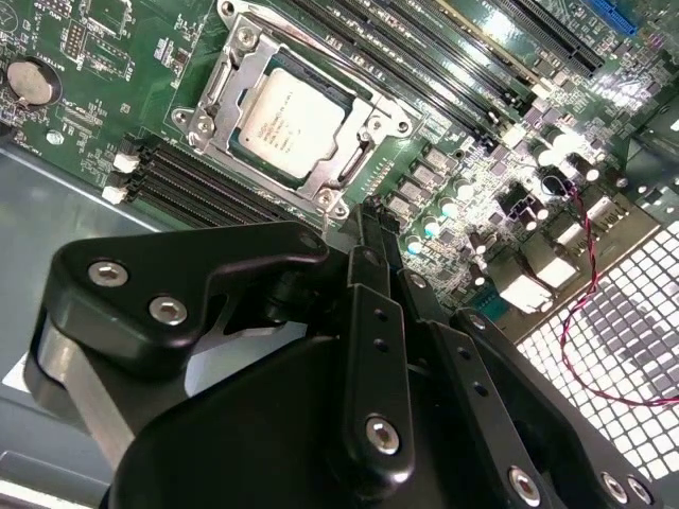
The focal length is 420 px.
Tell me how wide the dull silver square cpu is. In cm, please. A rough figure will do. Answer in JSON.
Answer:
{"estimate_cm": 4}
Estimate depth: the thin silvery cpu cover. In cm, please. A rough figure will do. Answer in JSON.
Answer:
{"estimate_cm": 19}
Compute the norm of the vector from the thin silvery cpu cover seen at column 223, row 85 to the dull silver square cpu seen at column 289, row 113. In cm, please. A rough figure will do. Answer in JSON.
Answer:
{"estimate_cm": 3}
